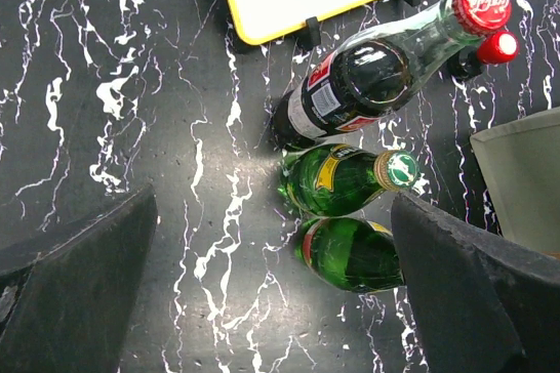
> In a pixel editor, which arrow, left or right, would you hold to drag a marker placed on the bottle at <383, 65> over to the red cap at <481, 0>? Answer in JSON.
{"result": "right"}
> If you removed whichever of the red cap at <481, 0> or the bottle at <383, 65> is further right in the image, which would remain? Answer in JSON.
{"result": "the bottle"}
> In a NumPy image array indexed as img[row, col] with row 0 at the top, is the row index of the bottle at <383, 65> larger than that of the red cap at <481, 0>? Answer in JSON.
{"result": "yes"}
